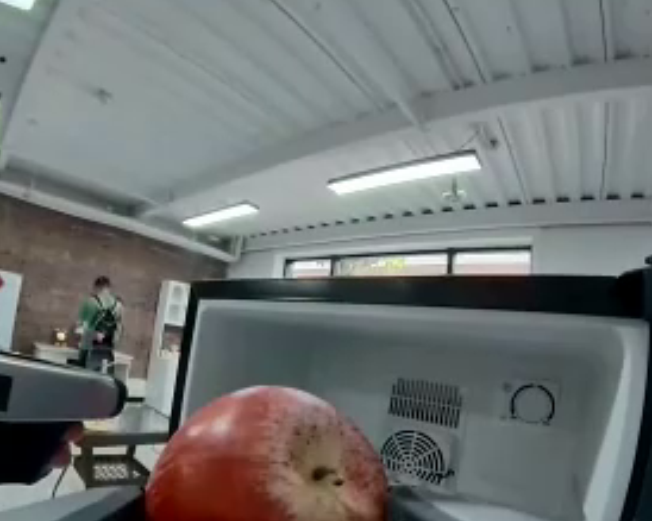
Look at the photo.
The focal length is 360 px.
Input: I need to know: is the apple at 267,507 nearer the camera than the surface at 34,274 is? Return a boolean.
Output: True
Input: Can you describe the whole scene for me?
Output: A red apple is held up close to the camera in front of an open, box-like compartment with a pale interior and vents on its back wall. Behind it is a large room with a white ribbed ceiling, bright strip lights and a row of high windows. On the left, a person stands near a brick wall.
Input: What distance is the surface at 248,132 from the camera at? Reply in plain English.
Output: In camera coordinates, the surface at 248,132 has a depth of 292 centimeters.
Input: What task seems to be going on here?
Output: The gripper seems to be moving an apple into or out of an open compartment that looks like a small fridge or microwave.
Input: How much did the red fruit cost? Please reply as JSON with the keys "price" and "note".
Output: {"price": null, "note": "The photo doesn't show what the fruit cost, so I can't tell."}
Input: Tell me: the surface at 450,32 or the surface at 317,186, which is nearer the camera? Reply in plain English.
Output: In the depth comparison of the surface at 450,32 and the surface at 317,186, the closer one is the surface at 450,32.
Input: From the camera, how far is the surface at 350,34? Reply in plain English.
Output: The surface at 350,34 sits 192 centimeters from the camera.
